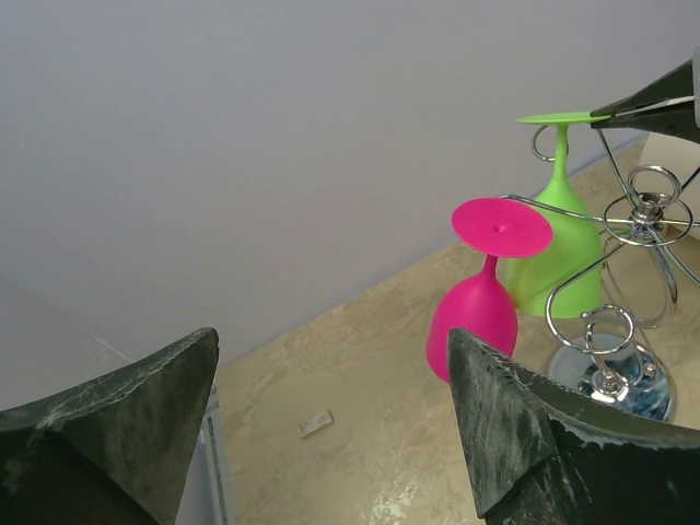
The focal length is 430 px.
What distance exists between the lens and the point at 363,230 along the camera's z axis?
71.4 centimetres

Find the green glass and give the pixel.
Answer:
(560, 257)

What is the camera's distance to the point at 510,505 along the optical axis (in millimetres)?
92

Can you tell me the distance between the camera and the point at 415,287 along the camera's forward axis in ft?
2.473

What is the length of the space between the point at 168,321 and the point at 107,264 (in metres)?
0.141

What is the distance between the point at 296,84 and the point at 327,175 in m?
0.138

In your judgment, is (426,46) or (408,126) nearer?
(426,46)

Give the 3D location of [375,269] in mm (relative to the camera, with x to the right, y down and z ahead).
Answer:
(37, 6, 779)

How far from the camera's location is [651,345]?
1.843 feet

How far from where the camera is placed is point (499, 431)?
0.098 m

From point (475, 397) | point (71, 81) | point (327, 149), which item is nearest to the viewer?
point (475, 397)

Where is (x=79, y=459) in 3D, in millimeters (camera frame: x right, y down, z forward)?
(-47, 33, 72)

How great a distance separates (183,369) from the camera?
4.60 inches

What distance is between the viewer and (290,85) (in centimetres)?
52.7

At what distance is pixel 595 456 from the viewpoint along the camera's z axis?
6.0 centimetres

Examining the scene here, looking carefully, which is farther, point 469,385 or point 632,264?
point 632,264

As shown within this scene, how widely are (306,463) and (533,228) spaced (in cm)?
48.5

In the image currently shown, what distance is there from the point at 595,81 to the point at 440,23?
322mm
